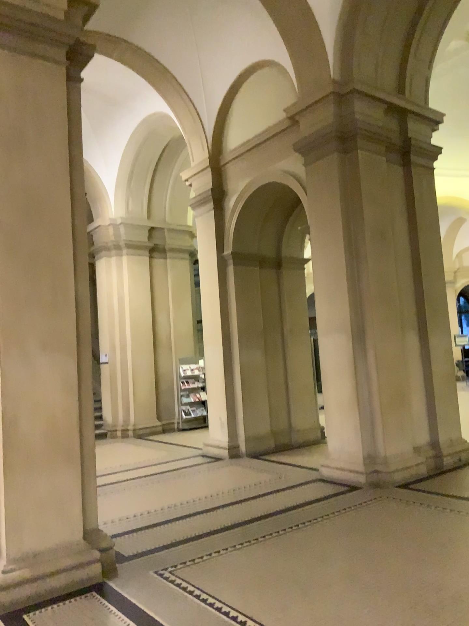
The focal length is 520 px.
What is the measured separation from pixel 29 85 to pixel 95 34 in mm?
849

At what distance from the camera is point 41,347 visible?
12.3 feet

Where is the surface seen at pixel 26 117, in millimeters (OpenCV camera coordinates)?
(-1548, -1413, 3895)

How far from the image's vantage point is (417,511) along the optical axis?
477 centimetres

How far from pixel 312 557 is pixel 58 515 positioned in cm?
187

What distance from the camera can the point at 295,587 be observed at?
3.38 meters

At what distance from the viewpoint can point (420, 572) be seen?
3490 millimetres

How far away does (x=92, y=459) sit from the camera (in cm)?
412

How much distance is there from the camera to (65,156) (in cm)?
403

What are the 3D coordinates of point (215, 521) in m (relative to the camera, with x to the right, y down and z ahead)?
(-0.17, 1.98, 4.79)

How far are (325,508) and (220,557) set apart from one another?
141 cm

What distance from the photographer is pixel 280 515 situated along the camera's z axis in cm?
484

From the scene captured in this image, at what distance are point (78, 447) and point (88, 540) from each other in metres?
0.68

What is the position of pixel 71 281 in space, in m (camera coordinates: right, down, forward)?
(-1.23, -0.19, 3.93)

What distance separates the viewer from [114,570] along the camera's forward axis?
12.6 ft

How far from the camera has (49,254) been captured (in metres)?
3.85
